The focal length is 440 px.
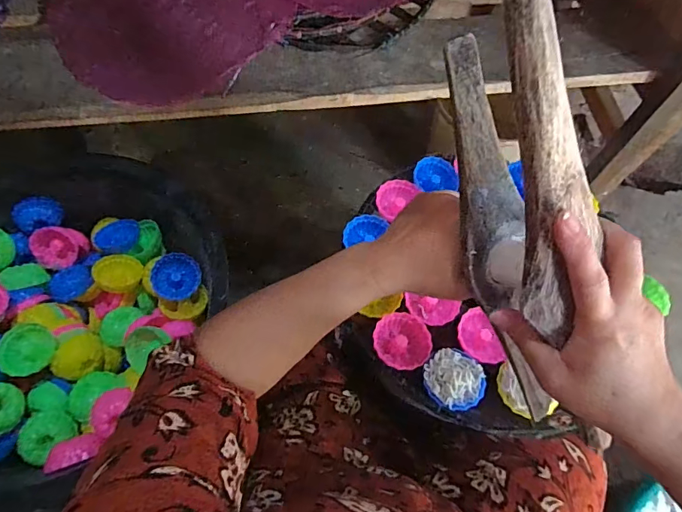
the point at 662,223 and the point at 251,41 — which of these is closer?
the point at 251,41

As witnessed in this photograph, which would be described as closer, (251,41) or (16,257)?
(251,41)

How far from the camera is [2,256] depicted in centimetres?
57.8

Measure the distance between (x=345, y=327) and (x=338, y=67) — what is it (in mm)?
387

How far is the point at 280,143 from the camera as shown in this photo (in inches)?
39.43

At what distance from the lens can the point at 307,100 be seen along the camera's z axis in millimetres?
562

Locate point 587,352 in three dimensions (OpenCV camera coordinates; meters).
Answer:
(0.144, 0.056, 0.262)

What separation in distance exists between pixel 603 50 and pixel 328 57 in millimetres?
380

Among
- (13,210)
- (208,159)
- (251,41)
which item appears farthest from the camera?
(208,159)

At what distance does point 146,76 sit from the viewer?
0.542 m

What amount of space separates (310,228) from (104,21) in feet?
1.975

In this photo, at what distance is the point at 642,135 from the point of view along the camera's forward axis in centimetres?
67.6

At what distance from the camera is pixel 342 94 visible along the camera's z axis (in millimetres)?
563

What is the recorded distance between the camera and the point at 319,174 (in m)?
1.048

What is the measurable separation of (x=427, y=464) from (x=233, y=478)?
0.396 metres

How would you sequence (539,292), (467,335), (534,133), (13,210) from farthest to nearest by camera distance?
(13,210) → (467,335) → (539,292) → (534,133)

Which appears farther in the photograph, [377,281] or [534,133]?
[377,281]

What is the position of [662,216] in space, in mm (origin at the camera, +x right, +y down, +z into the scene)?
(773, -96, 1070)

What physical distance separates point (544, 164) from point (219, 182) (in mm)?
831

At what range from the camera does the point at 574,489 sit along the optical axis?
55.5 cm

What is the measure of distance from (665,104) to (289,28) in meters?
0.530

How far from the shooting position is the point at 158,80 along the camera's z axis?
541 mm

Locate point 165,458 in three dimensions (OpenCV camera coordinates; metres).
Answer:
(-0.104, 0.119, 0.263)
